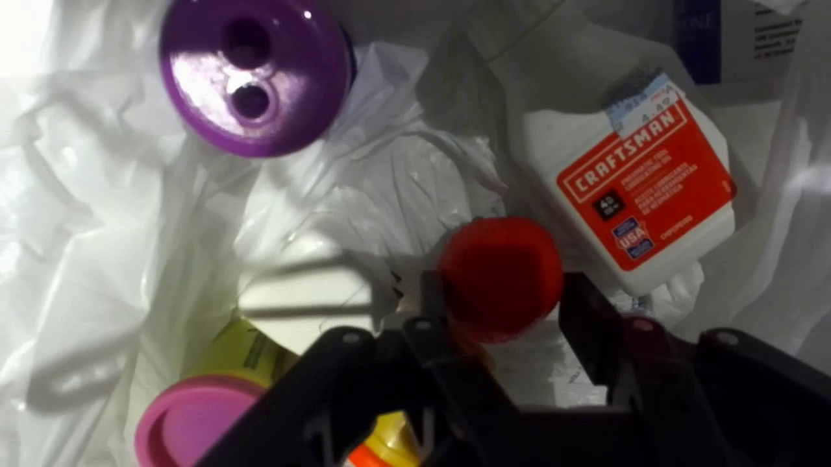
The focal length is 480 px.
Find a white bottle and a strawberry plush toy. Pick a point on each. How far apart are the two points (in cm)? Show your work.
White bottle: pixel (650, 187), depth ≈ 15.5 cm
Strawberry plush toy: pixel (513, 259), depth ≈ 15.7 cm
Offset in the image plane ≈ 5.0 cm
Depth offset = 15.7 - 15.5 = 0.2 cm
Straight-line distance = √(offset in the image plane² + depth offset²) = √(5.0² + 0.2²) = 5.0 cm
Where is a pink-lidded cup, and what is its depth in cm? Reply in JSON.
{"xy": [200, 421], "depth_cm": 15.3}
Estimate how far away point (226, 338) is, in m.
0.180
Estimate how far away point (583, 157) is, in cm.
15.1
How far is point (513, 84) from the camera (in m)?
0.153
